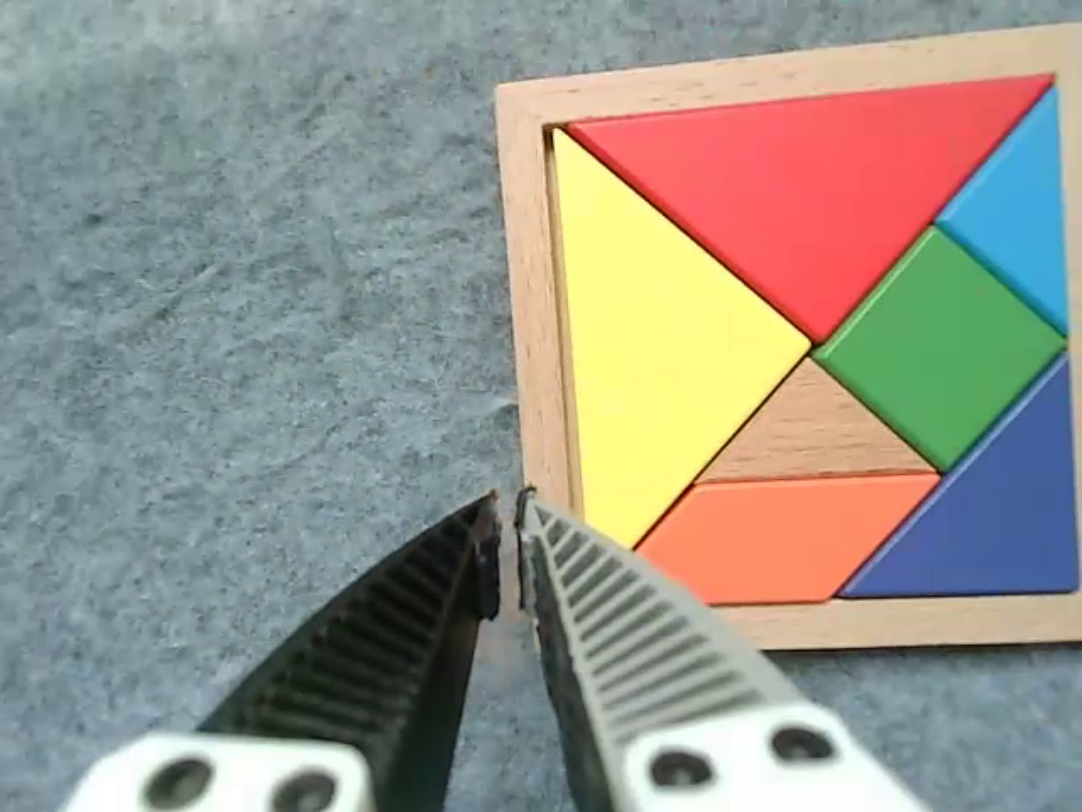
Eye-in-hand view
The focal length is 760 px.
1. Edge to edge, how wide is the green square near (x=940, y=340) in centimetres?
roughly 3.4 cm
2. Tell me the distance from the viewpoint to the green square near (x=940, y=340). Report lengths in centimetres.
15.1 cm, roughly.
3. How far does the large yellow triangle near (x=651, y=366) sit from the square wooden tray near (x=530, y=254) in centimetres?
The distance is about 3.5 cm.
